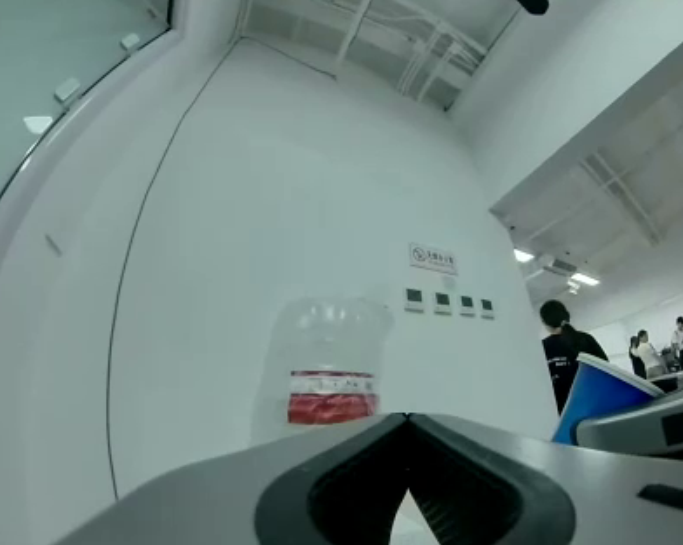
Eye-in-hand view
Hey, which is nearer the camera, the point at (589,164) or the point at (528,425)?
the point at (528,425)
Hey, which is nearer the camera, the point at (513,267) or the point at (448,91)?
the point at (513,267)
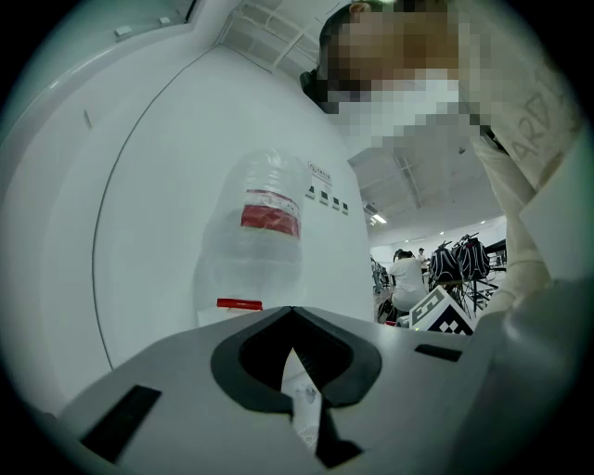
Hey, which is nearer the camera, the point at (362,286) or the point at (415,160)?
the point at (362,286)
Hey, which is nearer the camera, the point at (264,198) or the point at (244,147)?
the point at (264,198)
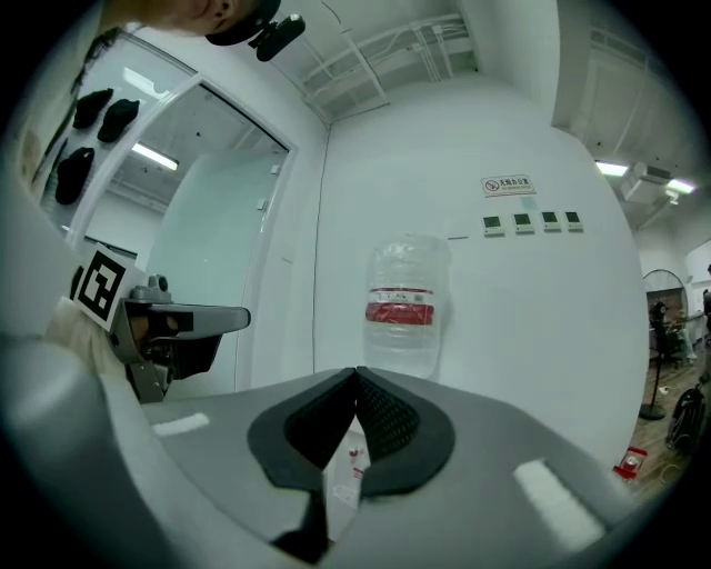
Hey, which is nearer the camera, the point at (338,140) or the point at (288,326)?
the point at (288,326)
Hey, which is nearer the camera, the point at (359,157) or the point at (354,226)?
the point at (354,226)
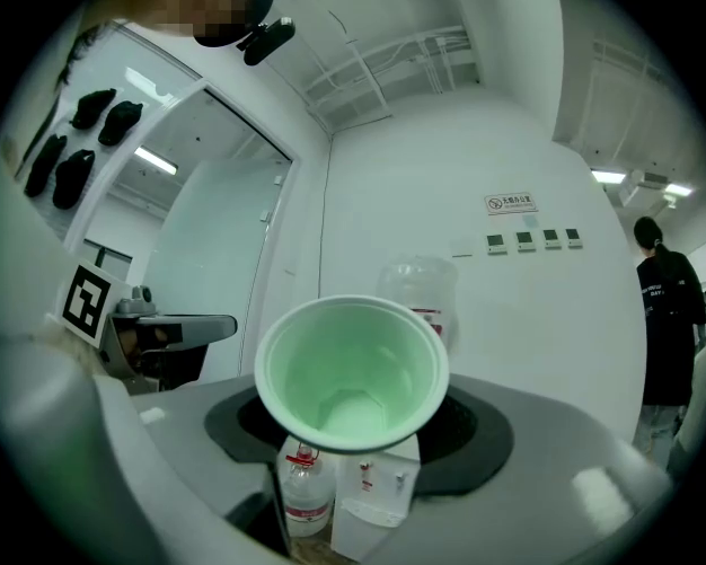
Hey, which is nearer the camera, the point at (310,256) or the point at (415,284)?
the point at (415,284)
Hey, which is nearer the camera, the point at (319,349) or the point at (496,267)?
the point at (319,349)
